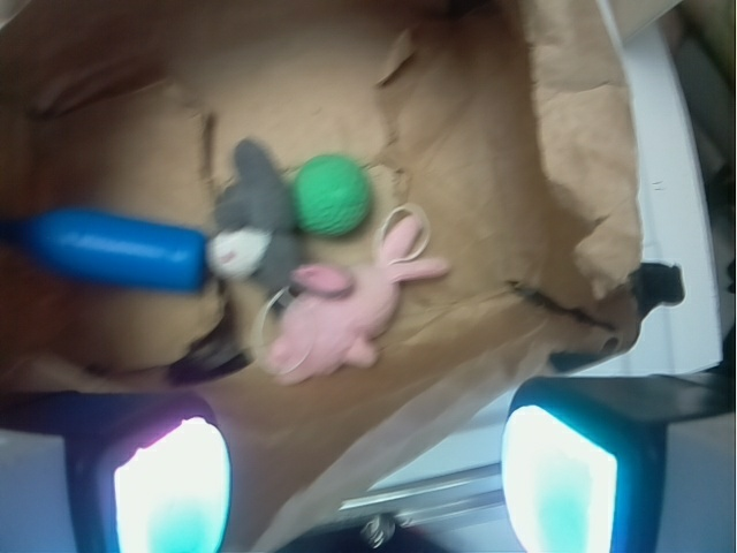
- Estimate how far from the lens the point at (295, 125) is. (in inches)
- 8.5 in.
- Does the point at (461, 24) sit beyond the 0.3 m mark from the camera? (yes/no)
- No.
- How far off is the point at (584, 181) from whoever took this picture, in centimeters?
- 10.2 cm.
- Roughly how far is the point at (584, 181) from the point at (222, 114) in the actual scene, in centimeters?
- 19.0 cm.
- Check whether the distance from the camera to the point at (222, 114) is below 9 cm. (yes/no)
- No.
